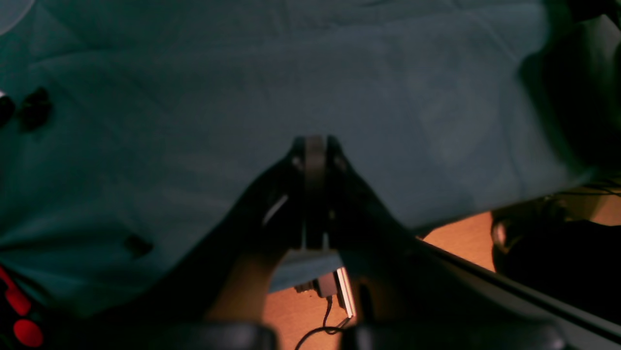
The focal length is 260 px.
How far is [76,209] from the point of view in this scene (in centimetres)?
18.1

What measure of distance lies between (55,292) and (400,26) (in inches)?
12.51

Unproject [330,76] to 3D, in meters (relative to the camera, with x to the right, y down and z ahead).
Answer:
(0.012, -0.078, 0.203)

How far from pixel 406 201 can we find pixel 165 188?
18.3 cm

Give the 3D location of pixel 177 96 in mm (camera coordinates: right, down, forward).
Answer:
(-99, -59, 189)

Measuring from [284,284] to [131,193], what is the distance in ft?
0.42

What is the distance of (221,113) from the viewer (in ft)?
0.63

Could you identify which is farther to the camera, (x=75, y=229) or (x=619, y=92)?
(x=619, y=92)

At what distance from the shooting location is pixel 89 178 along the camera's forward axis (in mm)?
182

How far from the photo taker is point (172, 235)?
0.19 metres

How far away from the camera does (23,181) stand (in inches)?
6.93

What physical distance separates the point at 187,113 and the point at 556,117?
307 millimetres

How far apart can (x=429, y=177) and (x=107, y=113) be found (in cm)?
24.5

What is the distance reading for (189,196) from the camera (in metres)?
0.19

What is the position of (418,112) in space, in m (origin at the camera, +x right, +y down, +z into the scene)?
(0.083, -0.053, 0.212)

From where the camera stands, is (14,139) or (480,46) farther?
(480,46)

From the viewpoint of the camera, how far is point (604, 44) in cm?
21.4

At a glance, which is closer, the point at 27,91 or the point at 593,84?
the point at 27,91

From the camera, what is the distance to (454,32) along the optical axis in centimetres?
21.6

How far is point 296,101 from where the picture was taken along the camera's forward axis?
0.20 metres

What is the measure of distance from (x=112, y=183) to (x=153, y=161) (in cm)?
3.1
